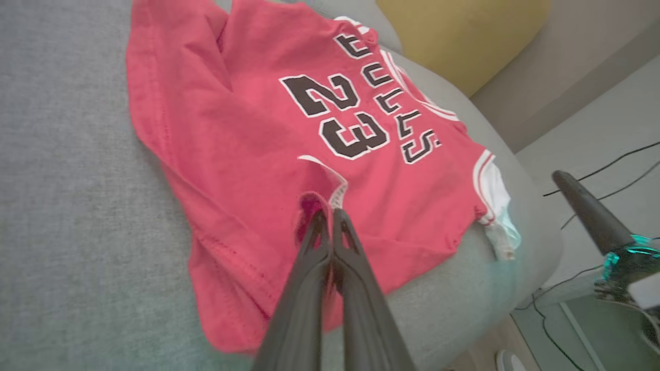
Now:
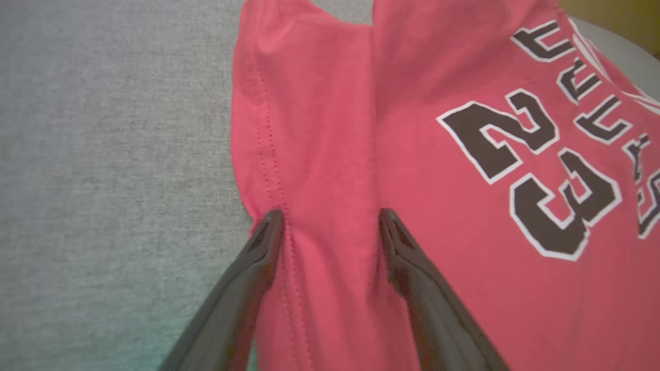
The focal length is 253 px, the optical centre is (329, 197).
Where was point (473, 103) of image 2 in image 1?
[304, 75]
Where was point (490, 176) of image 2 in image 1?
[308, 114]
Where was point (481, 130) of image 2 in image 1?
[307, 90]
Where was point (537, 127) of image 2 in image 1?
[346, 98]
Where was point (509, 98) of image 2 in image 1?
[330, 78]
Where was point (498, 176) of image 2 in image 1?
[314, 115]
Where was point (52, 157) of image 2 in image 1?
out of view
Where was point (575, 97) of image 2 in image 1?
[374, 84]
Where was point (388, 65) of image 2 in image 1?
[242, 42]
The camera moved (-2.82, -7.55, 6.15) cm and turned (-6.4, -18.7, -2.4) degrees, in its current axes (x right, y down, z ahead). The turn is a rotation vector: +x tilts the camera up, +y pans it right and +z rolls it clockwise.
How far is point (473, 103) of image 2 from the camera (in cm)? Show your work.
Match in image 1: (304, 75)
Lens distortion: small
Corrected for the turn = (304, 75) rotated by (6.4, 18.7, 2.4) degrees = (395, 35)
Parallax in x = 395 - 473 = -78 px
Pixels from centre = 395 - 329 = 66 px
Depth = (focal length × move right - pixels from centre × move ahead) / parallax = (253 × (-2.82) - 66 × 6.15) / (-78) = (-713.46 - 405.9) / (-78) = -1119.36 / (-78) = 14.4 cm
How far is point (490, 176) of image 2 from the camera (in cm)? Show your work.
Match in image 1: (308, 114)
Lens distortion: small
Corrected for the turn = (308, 114) rotated by (6.4, 18.7, 2.4) degrees = (397, 79)
Parallax in y = 79 - 176 = -97 px
Pixels from centre = 79 - 197 = -118 px
Depth = (focal length × move down - pixels from centre × move ahead) / parallax = (253 × (-7.55) - (-118) × 6.15) / (-97) = (-1910.15 - (-725.7)) / (-97) = -1184.45 / (-97) = 12.2 cm
